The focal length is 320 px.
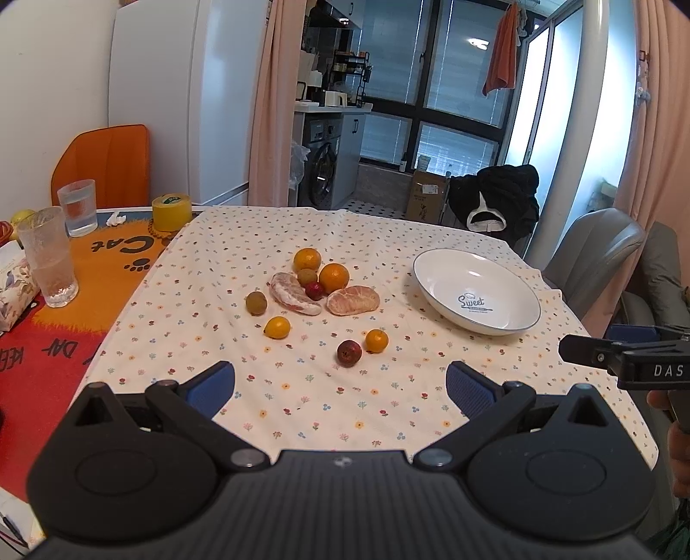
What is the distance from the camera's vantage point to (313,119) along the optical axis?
5.399ft

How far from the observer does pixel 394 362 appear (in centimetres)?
33.8

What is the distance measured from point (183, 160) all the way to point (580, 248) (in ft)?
5.222

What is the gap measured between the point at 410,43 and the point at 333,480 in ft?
10.524

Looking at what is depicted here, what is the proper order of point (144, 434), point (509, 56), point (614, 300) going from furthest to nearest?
point (509, 56)
point (614, 300)
point (144, 434)

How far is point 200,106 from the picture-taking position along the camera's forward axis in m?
0.830

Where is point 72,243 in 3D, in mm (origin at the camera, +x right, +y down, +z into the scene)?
(-518, -86, 450)

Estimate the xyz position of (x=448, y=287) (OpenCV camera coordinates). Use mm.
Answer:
(164, -1, 475)

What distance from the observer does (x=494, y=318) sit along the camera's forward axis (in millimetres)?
428

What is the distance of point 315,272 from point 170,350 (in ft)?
0.699

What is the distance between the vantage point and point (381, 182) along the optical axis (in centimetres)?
288.2

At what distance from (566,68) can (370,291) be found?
177.0cm

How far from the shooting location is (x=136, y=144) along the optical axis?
85.7 cm

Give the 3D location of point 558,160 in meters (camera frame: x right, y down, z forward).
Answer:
(0.994, -0.588, 1.141)

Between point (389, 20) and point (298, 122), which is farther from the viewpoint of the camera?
point (389, 20)

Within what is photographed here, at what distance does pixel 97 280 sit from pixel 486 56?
10.202 ft

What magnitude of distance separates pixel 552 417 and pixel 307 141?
183.2cm

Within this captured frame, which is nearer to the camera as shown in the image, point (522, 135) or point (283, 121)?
point (283, 121)

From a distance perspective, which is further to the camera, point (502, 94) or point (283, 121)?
point (502, 94)

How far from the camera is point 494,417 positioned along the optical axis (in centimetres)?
7.2

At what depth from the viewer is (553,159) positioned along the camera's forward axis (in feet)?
4.008

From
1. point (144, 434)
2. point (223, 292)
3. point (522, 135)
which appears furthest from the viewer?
point (522, 135)

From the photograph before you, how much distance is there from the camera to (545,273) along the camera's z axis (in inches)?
50.78
